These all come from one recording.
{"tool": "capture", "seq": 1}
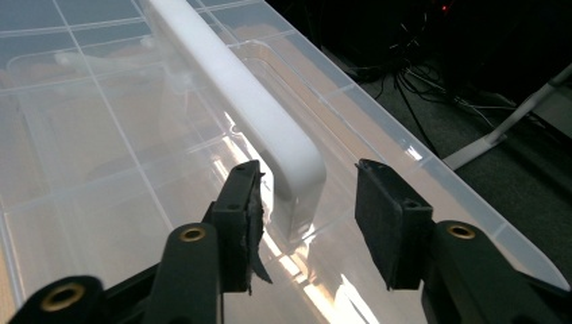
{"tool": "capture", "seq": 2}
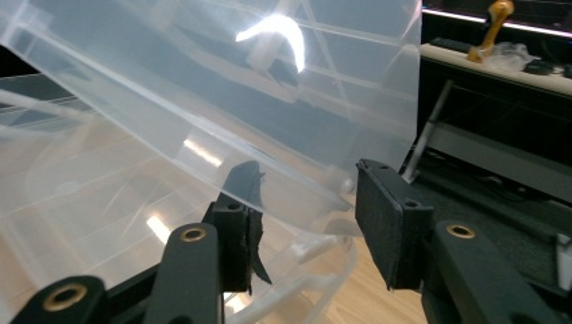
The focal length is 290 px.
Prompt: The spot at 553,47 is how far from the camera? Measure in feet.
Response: 3.7

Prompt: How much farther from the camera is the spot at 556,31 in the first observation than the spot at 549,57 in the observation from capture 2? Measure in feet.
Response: 0.7

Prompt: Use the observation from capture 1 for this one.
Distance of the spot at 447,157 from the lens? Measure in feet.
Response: 4.4

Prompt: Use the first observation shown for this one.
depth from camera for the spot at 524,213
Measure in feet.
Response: 4.1

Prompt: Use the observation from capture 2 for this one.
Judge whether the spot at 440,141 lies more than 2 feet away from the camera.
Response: Yes.

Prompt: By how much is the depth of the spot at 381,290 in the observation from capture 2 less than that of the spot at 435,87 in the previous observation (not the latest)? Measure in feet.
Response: 4.5

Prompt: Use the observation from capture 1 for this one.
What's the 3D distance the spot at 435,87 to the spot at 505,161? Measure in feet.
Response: 1.8

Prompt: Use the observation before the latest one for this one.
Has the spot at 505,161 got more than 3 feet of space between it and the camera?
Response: Yes.

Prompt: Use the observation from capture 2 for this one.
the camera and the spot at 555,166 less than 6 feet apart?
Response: Yes.

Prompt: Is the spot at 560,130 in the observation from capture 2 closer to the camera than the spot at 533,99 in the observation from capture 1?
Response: No.

